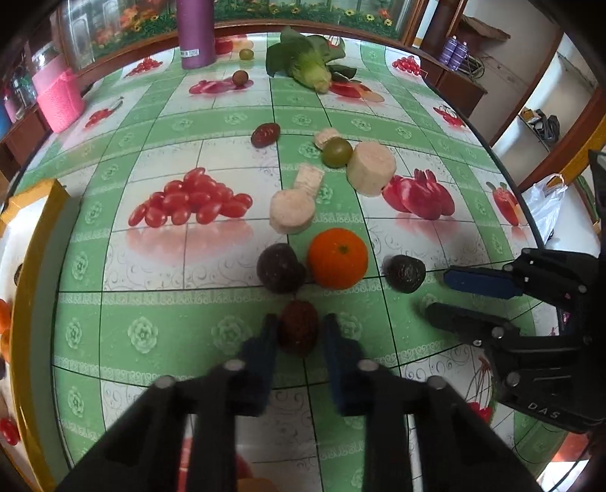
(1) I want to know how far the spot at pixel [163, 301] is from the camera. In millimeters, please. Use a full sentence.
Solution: The distance from the camera to the spot at pixel [163, 301] is 122 millimetres.
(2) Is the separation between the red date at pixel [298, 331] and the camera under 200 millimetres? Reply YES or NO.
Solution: YES.
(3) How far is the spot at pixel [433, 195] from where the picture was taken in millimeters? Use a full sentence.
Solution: The spot at pixel [433, 195] appears at a camera distance of 188 millimetres.
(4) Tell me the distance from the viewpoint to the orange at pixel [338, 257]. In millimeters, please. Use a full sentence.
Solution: The distance between the lens and the orange at pixel [338, 257] is 119 millimetres.
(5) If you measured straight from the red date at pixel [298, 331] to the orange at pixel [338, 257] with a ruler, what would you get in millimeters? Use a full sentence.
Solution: The real-world distance between the red date at pixel [298, 331] and the orange at pixel [338, 257] is approximately 43 millimetres.
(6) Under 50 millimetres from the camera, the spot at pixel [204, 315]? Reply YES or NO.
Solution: NO.
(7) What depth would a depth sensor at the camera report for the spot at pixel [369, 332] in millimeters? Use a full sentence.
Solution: Relative to the camera, the spot at pixel [369, 332] sits at a depth of 131 millimetres.
